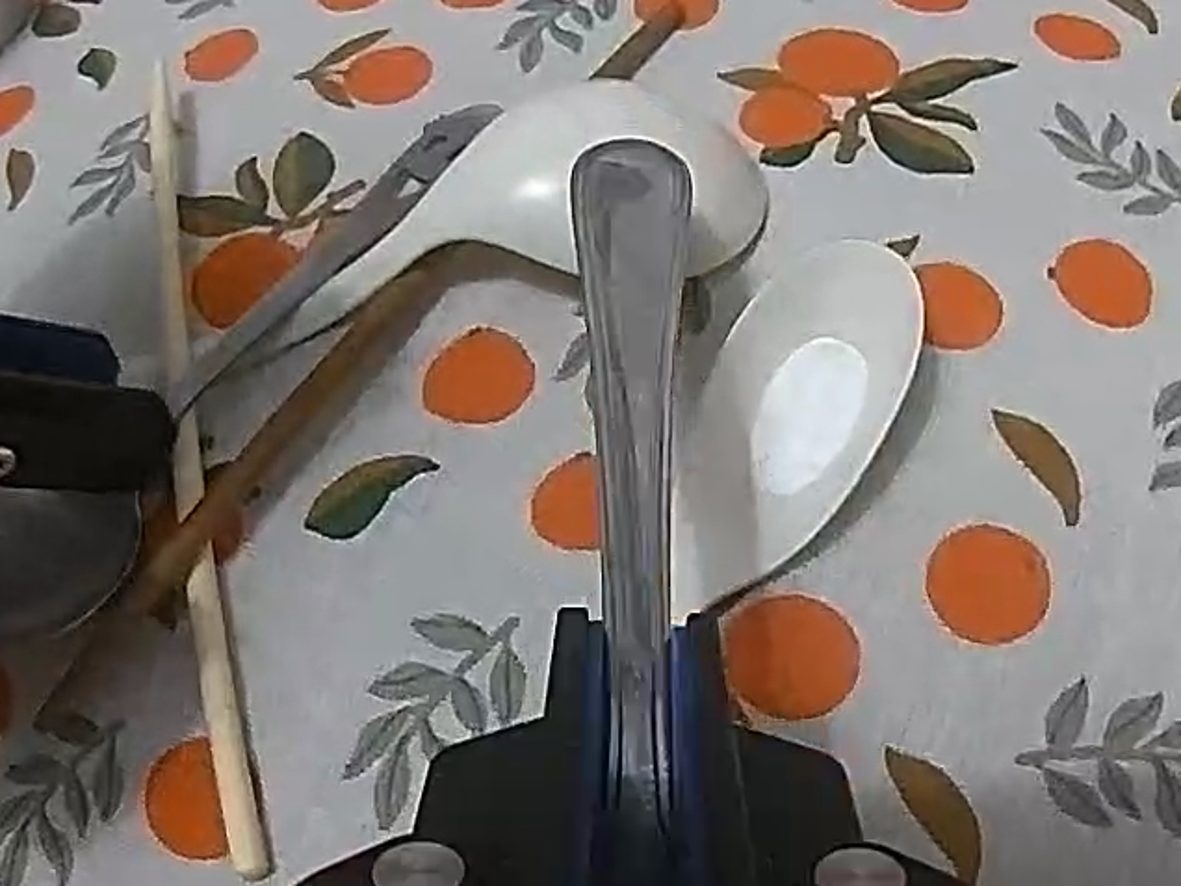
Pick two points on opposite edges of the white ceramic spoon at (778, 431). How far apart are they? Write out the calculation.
Physical size ~ 3.1 cm
Edges: (701, 392), (864, 474)
Apparent size = sqrt((864 - 701)**2 + (474 - 392)**2) = 182 px
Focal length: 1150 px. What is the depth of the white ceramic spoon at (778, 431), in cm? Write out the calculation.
Distance from the camera = focal length * physical size / apparent size = 1150 * 3.1 / 182 = 19.6 cm
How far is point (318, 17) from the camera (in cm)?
28.5
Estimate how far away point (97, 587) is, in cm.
18.5
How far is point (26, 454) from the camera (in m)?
0.16
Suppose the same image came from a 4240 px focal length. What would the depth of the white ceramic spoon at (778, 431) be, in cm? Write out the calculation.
Distance from the camera = focal length * physical size / apparent size = 4240 * 3.1 / 182 = 72.2 cm
